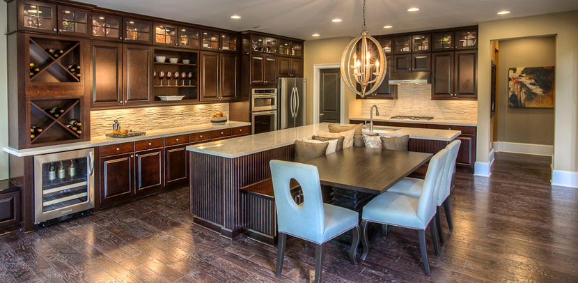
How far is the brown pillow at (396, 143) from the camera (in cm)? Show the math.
Edges: (381, 143), (408, 143)
Actual size ≈ 33.3 cm
Size in the image = 408 - 381 = 27 px
Focal length ≈ 390 px
Distance from the camera = focal length · actual size / size in the image = 390 · 33.3 / 27 = 481.0 cm
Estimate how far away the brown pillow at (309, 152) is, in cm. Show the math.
Edges: (294, 149), (326, 152)
Actual size ≈ 35.0 cm
Size in the image = √((326 - 294)² + (152 - 149)²) = 32 px
Distance from the camera = focal length · actual size / size in the image = 390 · 35.0 / 32 = 426.6 cm
